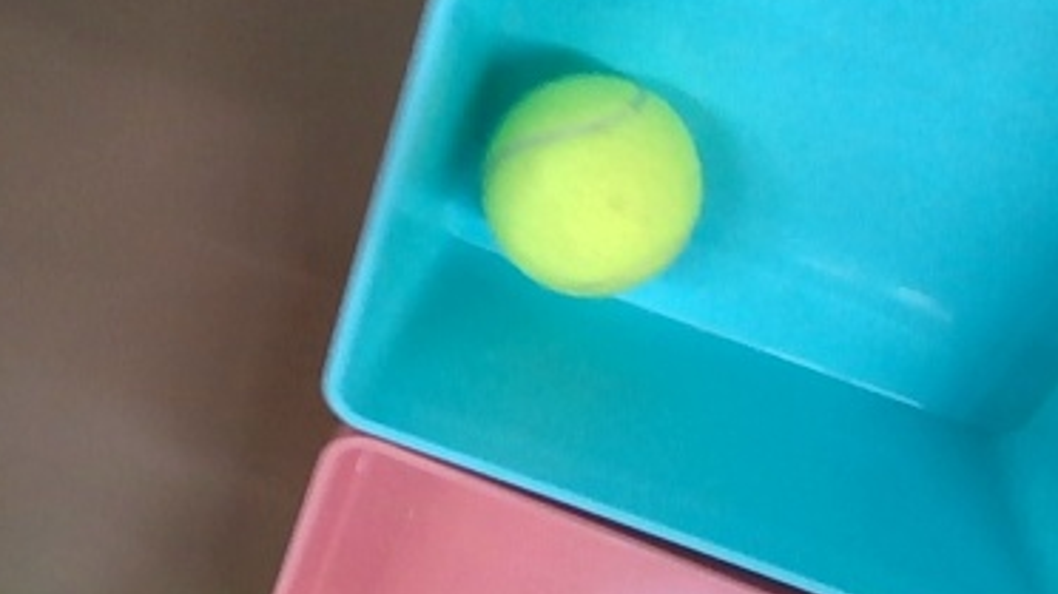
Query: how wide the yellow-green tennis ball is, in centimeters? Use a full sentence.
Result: The width of the yellow-green tennis ball is 6.3 cm.
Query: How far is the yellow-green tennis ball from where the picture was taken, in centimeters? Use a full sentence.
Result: The camera sees the yellow-green tennis ball at a depth of 30.6 cm.
